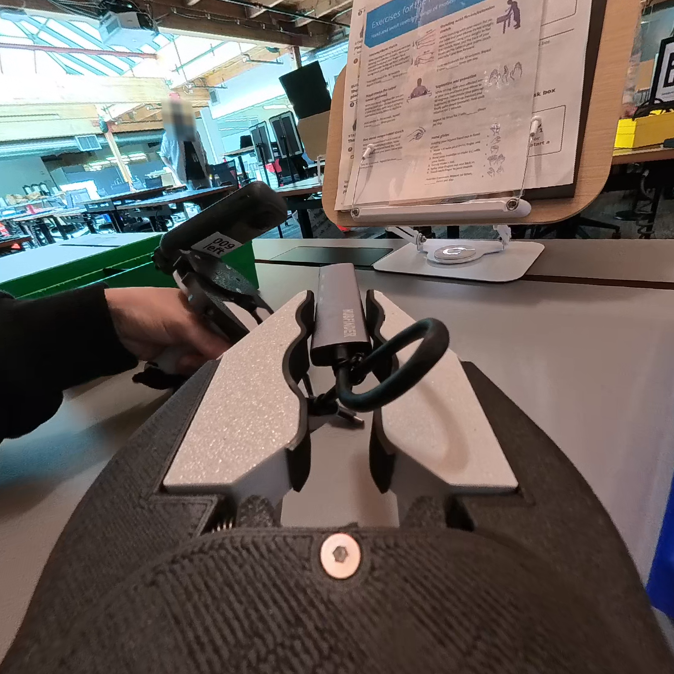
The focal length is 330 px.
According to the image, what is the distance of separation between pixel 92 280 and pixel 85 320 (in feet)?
1.090

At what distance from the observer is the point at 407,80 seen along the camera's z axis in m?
0.408

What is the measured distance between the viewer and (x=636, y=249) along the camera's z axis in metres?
0.435

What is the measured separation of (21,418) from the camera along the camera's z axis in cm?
25.3

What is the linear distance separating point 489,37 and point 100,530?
514mm

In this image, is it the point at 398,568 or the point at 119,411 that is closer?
the point at 398,568

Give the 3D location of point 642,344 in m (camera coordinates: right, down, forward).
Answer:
(0.253, 0.006, 0.273)

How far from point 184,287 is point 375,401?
0.727ft

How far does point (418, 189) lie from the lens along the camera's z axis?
15.70 inches

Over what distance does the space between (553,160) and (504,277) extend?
0.140 metres

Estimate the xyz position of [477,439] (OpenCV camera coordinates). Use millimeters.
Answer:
(30, 22, 72)

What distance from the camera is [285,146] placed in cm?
274.8

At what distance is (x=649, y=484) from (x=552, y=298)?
0.762ft

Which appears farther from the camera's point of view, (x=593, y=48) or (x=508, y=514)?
(x=593, y=48)

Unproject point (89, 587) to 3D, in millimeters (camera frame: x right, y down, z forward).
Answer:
(-37, 37, 51)

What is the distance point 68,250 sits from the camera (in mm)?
1242

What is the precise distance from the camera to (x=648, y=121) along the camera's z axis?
1171 millimetres

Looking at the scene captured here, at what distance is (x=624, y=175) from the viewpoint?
1248mm

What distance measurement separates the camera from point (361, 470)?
0.220 metres

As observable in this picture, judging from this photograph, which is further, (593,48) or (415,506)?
(593,48)

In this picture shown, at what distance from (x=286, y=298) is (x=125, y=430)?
274mm
